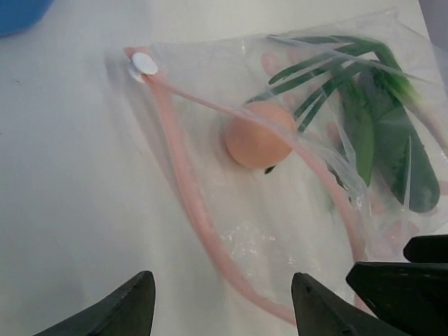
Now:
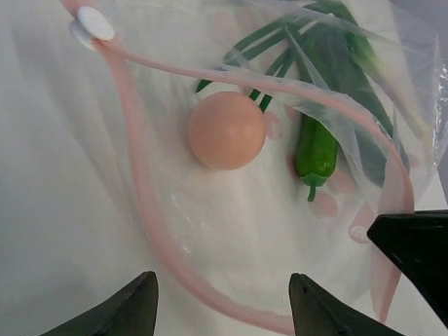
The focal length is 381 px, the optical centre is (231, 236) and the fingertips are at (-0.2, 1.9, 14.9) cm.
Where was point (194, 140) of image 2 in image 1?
[230, 144]
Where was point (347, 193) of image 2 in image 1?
[379, 208]
